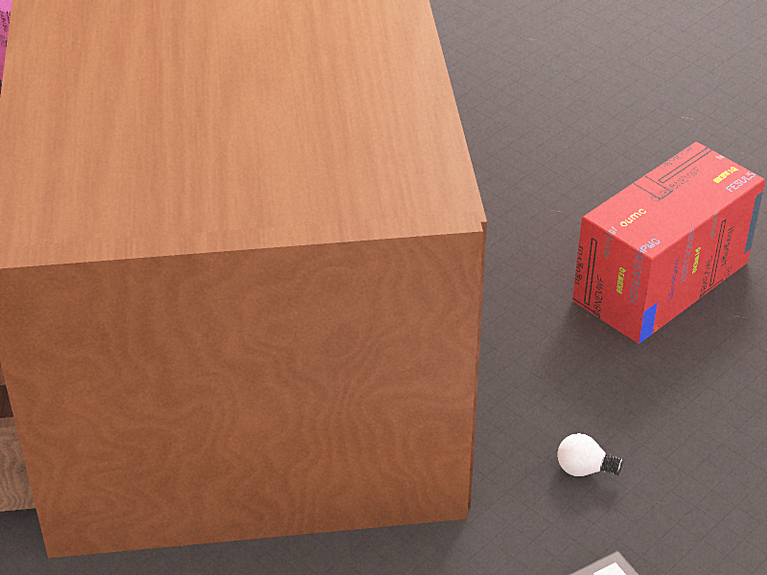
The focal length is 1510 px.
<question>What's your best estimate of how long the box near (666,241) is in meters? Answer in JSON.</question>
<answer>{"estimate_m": 0.156}</answer>
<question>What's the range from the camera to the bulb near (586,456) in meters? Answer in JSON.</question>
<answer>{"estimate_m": 0.960}</answer>
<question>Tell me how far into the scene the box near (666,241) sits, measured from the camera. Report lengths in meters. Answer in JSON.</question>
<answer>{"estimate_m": 1.028}</answer>
